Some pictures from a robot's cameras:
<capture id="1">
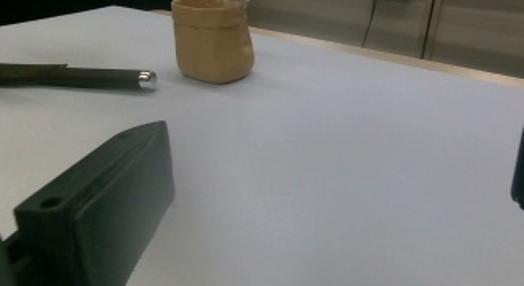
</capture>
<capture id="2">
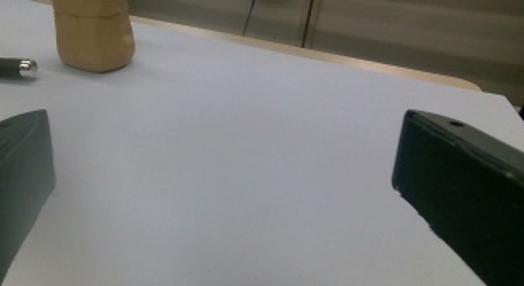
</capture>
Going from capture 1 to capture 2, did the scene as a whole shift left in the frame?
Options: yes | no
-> yes
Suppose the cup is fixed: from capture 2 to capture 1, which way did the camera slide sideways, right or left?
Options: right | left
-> left
